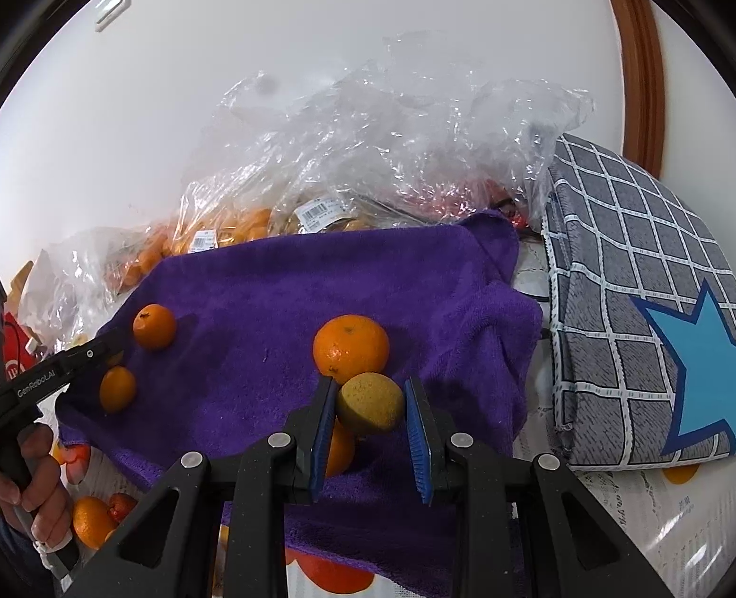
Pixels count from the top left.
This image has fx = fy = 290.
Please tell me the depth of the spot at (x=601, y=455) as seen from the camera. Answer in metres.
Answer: 0.085
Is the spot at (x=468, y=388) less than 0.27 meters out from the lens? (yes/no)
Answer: yes
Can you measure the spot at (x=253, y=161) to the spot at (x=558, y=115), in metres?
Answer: 0.339
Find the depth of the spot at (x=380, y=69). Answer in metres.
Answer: 0.166
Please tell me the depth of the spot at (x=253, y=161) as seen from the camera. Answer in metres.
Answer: 0.317
